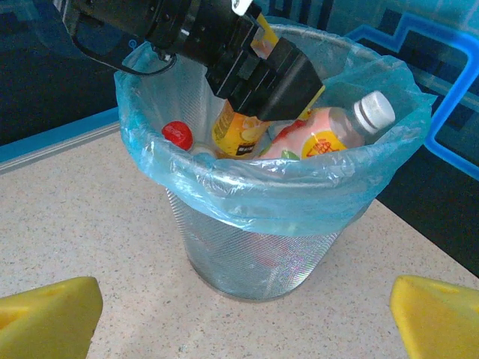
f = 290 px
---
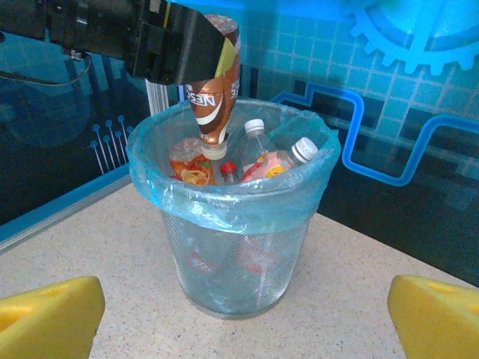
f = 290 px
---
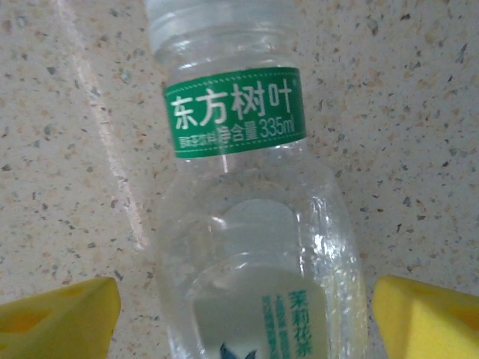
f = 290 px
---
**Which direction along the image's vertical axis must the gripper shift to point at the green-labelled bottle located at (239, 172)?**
Up.

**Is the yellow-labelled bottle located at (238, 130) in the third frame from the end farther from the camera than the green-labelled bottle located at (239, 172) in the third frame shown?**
Yes.

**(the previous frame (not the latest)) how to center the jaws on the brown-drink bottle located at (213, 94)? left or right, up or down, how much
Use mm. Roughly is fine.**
29 mm left, 23 mm up.

